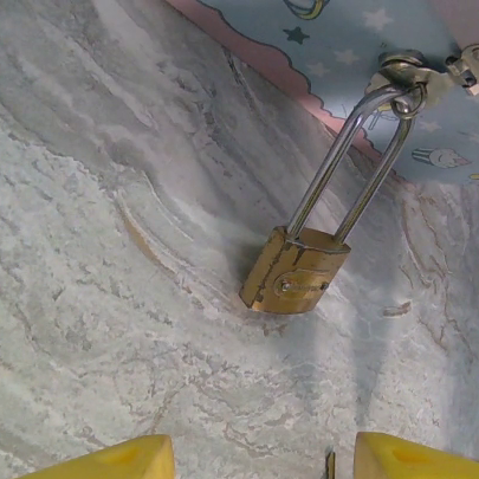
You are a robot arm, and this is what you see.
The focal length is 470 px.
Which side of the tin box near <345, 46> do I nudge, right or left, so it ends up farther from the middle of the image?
left
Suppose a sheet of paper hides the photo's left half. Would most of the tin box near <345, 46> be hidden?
no
